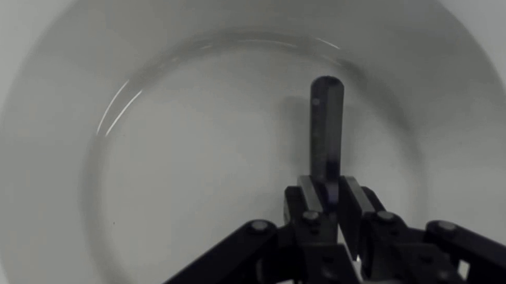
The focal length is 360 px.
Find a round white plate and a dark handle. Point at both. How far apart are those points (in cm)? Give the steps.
Round white plate: at (47, 157), depth ≈ 18.1 cm
Dark handle: at (327, 126), depth ≈ 16.6 cm
Offset in the image plane ≈ 14.1 cm
Depth offset = 18.1 - 16.6 = 1.5 cm
Distance = √(offset in the image plane² + depth offset²) = √(14.1² + 1.5²) = 14.2 cm
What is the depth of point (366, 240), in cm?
12.8
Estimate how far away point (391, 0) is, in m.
0.166
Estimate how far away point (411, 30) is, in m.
0.170
